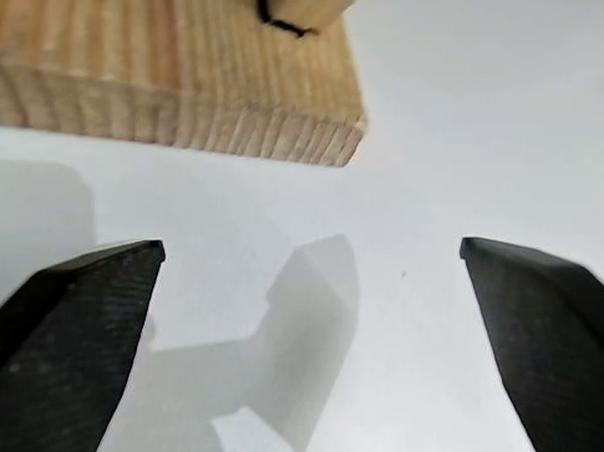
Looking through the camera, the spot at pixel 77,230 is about 10 centimeters away.
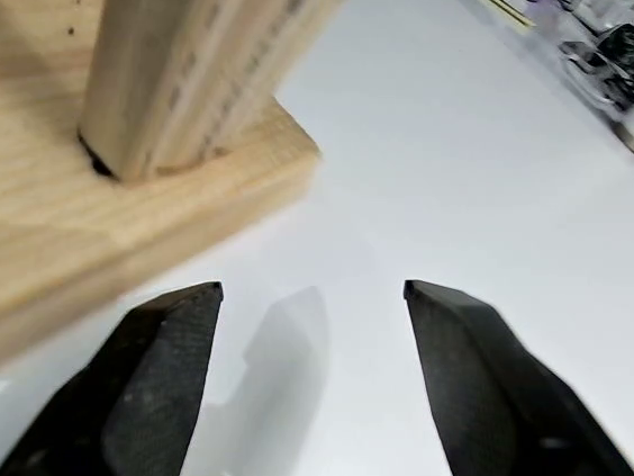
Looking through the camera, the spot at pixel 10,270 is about 8 centimeters away.
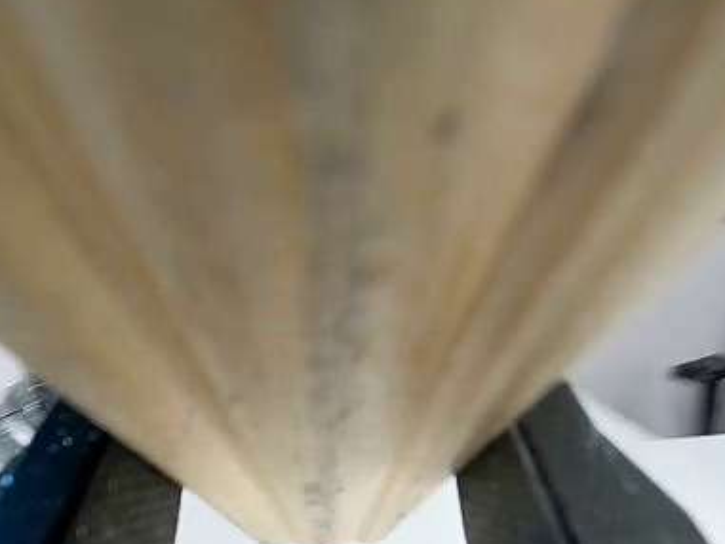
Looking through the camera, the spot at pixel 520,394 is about 6 centimeters away.
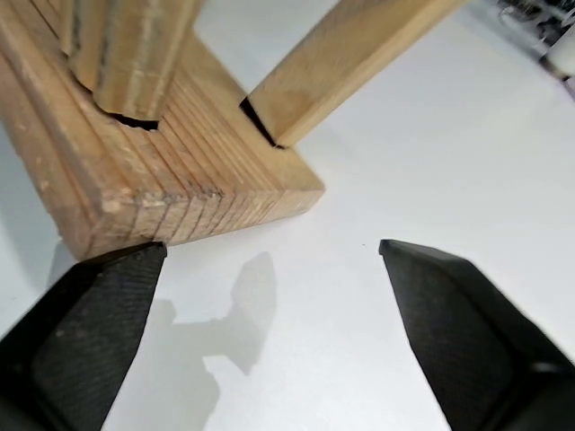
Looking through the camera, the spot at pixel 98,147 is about 8 centimeters away.
